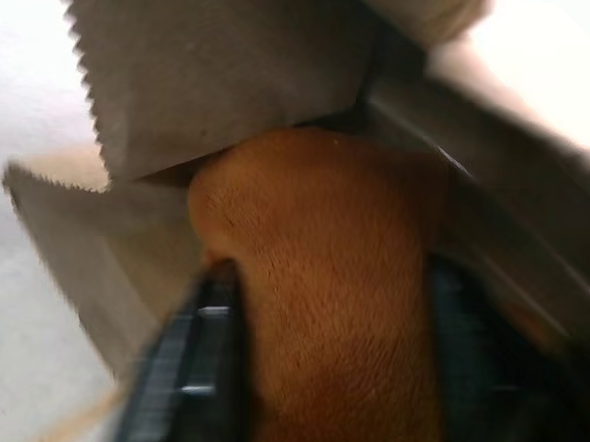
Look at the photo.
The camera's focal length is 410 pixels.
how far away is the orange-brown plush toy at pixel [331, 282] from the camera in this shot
7.4 cm.
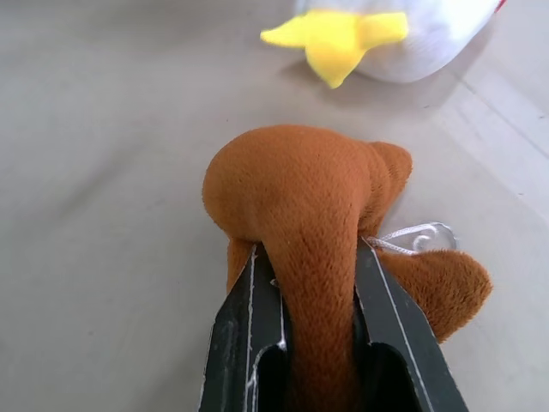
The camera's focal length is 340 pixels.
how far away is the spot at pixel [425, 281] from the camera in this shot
8.4 cm.
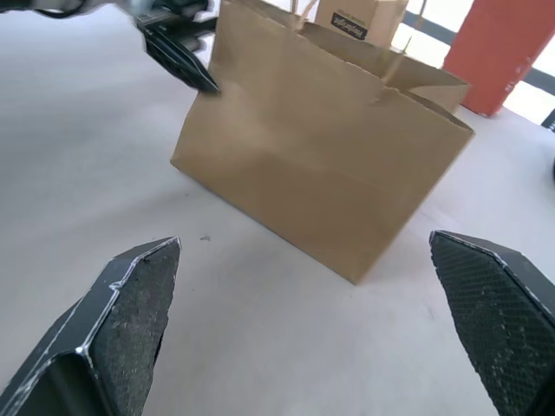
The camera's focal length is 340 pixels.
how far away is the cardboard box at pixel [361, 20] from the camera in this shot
62.2 cm.
